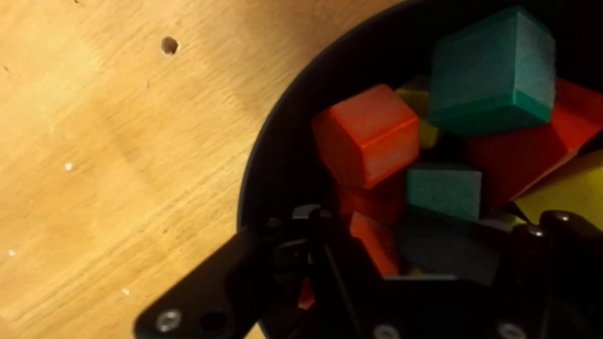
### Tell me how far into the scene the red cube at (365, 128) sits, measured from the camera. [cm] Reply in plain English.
Measured from the camera, the red cube at (365, 128) is 12.1 cm away.

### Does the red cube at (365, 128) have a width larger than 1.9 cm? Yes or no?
yes

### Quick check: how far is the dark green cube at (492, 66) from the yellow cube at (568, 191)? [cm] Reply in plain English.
The segment joining the dark green cube at (492, 66) and the yellow cube at (568, 191) has a length of 5.4 cm.

